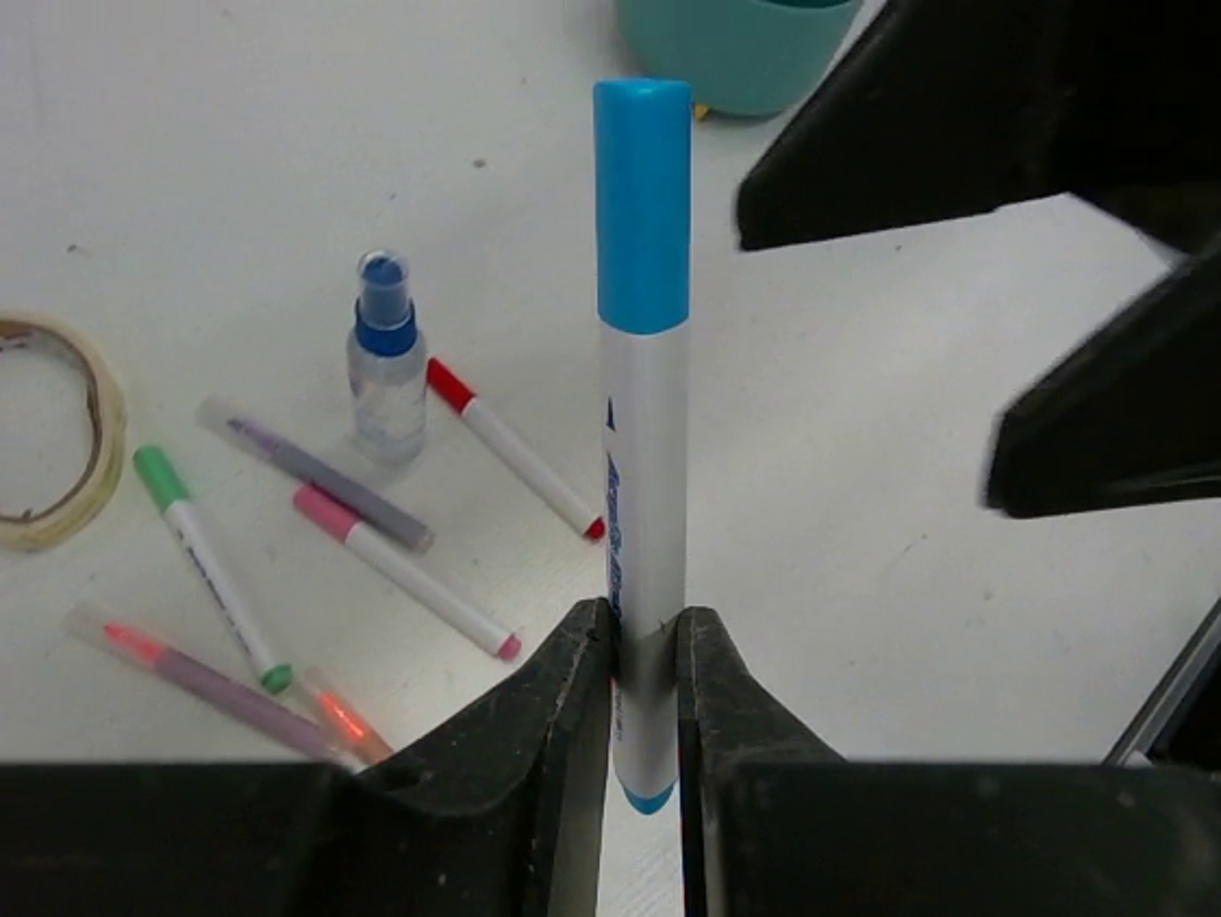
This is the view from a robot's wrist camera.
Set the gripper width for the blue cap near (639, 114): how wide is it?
The estimated width of the blue cap near (639, 114) is 1.2 centimetres.
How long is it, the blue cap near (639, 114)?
End to end, the blue cap near (639, 114) spans about 3.0 centimetres.
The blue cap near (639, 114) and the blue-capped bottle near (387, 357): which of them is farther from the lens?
For the blue cap near (639, 114) versus the blue-capped bottle near (387, 357), the deeper object is the blue-capped bottle.
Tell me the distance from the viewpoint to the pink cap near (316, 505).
Along the camera's viewing axis, the pink cap near (316, 505) is 38.5 centimetres out.
